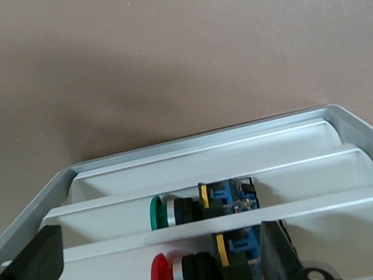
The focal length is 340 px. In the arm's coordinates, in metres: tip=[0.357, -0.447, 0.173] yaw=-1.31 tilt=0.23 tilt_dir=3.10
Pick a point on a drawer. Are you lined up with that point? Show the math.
Drawer: at (252, 153)
Going straight down, the gripper lands at: (186, 112)
Error right in the image ≈ 0.062 m
Error up in the image ≈ -0.028 m
Image right, in the arm's axes = (cos(yaw), sin(yaw)) = (cos(-1.31), sin(-1.31)) = (0.258, -0.966)
Image up, in the arm's axes = (-sin(yaw), cos(yaw)) = (0.966, 0.258)
Move = error right × image right + error up × image up = 0.062 × (0.258, -0.966) + (-0.028) × (0.966, 0.258) = (-0.011, -0.067) m
Goal = tip + move = (0.357, -0.447) + (-0.011, -0.067) = (0.346, -0.514) m
Length of the move = √((-0.011)² + (-0.067)²) = 0.068 m
Lined up (within 0.02 m)? 0.068 ≥ 0.02, so no
